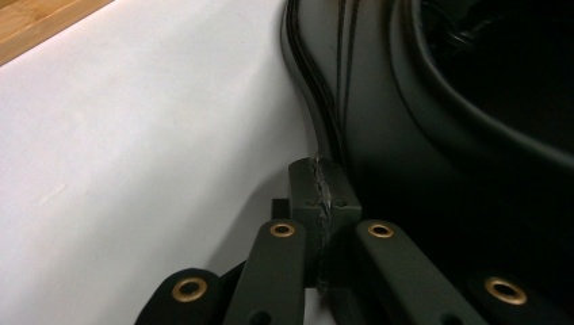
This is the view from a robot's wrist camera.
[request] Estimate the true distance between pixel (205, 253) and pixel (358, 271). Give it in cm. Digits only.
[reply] 7.0
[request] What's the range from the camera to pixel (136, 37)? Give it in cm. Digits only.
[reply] 16.7
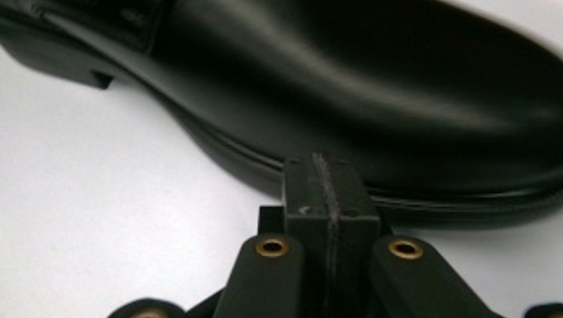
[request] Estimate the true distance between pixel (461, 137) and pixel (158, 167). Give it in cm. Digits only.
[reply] 12.0
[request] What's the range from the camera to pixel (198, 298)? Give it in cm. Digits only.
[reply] 13.8
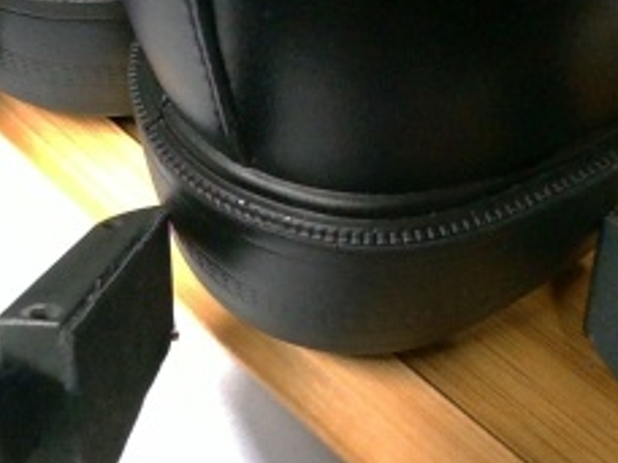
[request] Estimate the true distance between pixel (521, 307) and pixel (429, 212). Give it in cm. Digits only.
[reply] 6.1
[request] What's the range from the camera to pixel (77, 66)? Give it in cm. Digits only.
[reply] 12.7
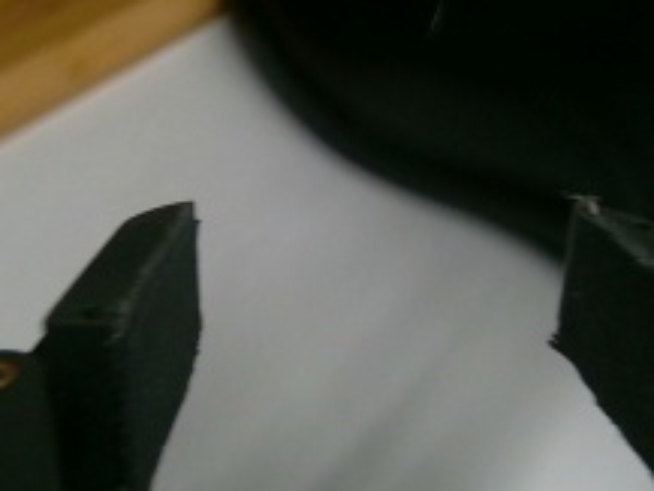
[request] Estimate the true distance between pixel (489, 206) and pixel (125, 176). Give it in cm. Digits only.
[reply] 12.3
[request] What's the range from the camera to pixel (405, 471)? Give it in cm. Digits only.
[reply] 18.4
